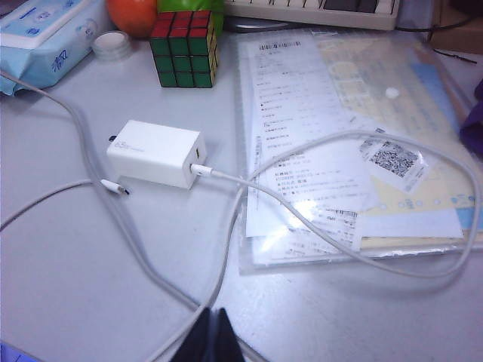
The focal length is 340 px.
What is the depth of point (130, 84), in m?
0.39
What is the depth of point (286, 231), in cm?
24.9
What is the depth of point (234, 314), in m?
0.22
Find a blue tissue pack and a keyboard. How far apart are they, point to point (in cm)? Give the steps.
Blue tissue pack: at (49, 35), depth ≈ 38.7 cm
Keyboard: at (367, 14), depth ≈ 39.2 cm
Gap in the image plane ≈ 36.0 cm
Depth gap = 39.2 − 38.7 = 0.5 cm
Distance = √(gap in the image plane² + depth gap²) = √(36.0² + 0.5²) = 36.0 cm
